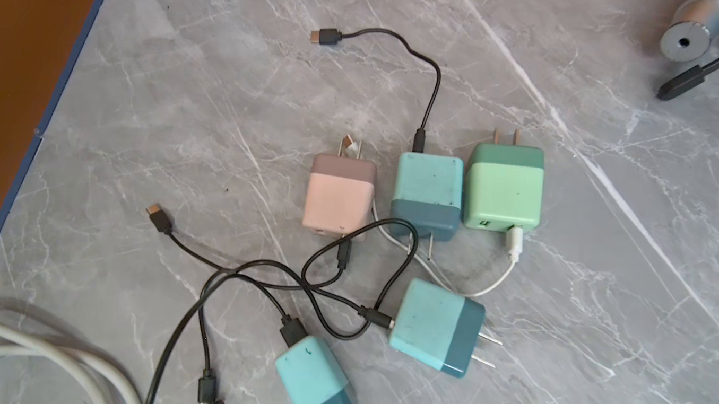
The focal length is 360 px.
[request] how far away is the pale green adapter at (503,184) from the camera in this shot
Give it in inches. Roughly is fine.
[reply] 8 in
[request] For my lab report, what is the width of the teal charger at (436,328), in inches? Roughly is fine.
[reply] 2 in
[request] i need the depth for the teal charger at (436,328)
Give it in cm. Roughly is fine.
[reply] 20 cm
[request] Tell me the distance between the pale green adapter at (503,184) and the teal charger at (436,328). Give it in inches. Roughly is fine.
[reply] 4 in
